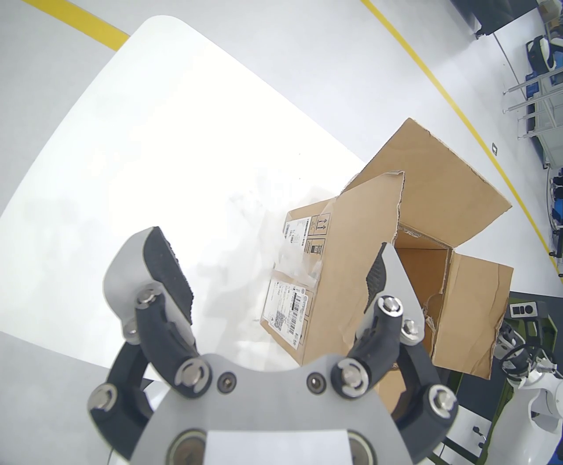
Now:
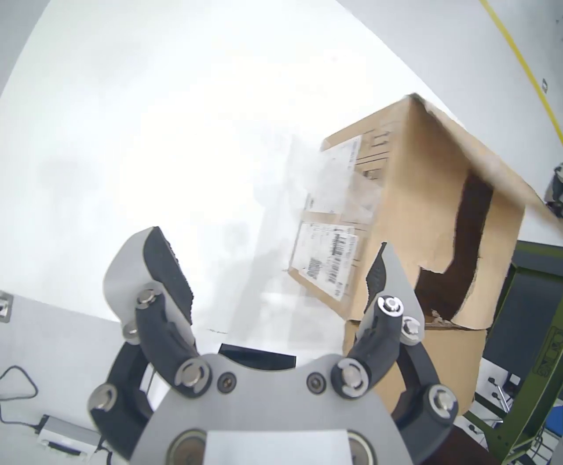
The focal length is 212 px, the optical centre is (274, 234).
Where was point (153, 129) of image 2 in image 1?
[153, 204]
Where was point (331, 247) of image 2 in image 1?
[291, 303]
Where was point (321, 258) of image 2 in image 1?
[284, 312]
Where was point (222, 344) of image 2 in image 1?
hidden
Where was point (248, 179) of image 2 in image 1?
[227, 243]
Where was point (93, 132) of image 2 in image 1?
[104, 204]
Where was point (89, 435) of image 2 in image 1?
out of view
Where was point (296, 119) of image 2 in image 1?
[268, 197]
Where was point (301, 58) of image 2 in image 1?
[273, 152]
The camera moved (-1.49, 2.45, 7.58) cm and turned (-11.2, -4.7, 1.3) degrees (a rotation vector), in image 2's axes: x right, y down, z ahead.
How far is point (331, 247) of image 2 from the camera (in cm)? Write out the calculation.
In image 1: (291, 303)
Lens distortion: small
Corrected for the turn = (291, 303) rotated by (11.2, 4.7, -1.3) degrees = (309, 259)
Parallax in x = 309 − 331 = -22 px
Pixels from centre = 309 − 274 = 35 px
Depth = (focal length × move right − pixels from centre × move ahead) ÷ parallax = (212 × (-1.49) − 35 × 7.58) ÷ (-22) = (-315.88 − 265.3) ÷ (-22) = -581.18 ÷ (-22) = 26.4 cm
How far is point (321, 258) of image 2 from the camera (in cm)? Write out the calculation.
In image 1: (284, 312)
Lens distortion: small
Corrected for the turn = (284, 312) rotated by (11.2, 4.7, -1.3) degrees = (302, 268)
Parallax in x = 302 − 321 = -19 px
Pixels from centre = 302 − 274 = 28 px
Depth = (focal length × move right − pixels from centre × move ahead) ÷ parallax = (212 × (-1.49) − 28 × 7.58) ÷ (-19) = (-315.88 − 212.24) ÷ (-19) = -528.12 ÷ (-19) = 27.8 cm
